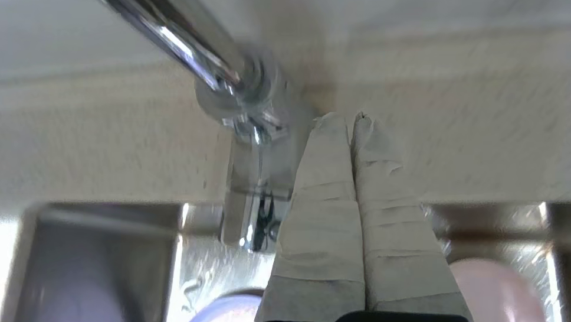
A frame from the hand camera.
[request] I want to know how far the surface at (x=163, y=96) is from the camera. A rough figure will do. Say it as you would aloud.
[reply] thirty-three centimetres
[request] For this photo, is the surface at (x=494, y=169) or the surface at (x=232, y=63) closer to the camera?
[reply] the surface at (x=232, y=63)
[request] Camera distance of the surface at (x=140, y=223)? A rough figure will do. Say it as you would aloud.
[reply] forty-seven centimetres
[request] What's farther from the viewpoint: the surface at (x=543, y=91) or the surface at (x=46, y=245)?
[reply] the surface at (x=46, y=245)
